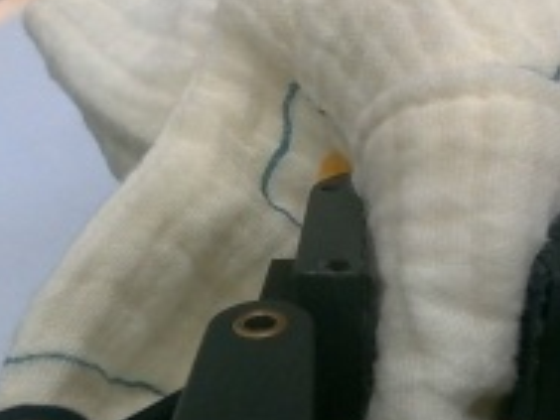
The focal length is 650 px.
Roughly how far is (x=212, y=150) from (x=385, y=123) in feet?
0.156

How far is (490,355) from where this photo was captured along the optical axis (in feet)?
0.266

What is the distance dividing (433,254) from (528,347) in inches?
0.71

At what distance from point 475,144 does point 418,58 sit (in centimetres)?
1.7

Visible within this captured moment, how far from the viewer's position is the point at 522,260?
0.082 meters

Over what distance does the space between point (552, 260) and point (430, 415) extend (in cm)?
2.6

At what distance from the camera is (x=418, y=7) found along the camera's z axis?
9.5 cm

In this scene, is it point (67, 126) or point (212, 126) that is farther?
point (67, 126)

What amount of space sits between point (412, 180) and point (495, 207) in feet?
0.040

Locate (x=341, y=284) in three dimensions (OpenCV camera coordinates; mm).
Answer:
(8, 10, 83)

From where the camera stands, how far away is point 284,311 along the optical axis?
0.080m

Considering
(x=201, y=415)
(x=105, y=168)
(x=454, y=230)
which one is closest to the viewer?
(x=201, y=415)

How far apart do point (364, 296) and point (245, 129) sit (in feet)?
0.189

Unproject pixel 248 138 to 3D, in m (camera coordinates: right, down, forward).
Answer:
(-0.006, -0.014, 0.132)

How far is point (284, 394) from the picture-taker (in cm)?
6.5

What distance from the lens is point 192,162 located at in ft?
0.428

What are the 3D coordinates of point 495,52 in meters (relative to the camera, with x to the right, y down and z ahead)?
(0.030, -0.022, 0.088)

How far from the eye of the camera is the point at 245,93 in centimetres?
13.1

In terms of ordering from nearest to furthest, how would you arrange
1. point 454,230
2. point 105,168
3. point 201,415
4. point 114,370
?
point 201,415 < point 454,230 < point 114,370 < point 105,168

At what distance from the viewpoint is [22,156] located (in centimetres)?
32.3

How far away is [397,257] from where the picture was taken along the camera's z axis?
87 mm

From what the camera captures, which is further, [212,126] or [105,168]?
[105,168]
